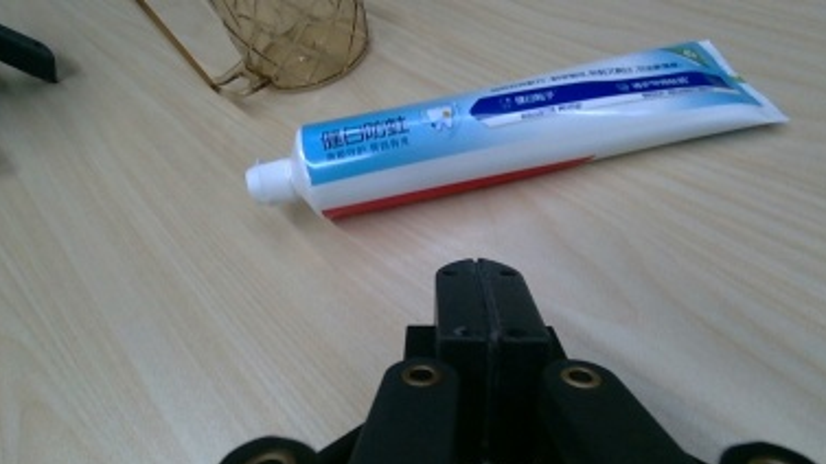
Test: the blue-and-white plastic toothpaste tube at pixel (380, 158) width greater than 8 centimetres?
No

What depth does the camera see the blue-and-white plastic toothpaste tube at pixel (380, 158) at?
About 17.8 centimetres.

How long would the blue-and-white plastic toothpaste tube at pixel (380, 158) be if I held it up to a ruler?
Best guess, 20.5 centimetres.

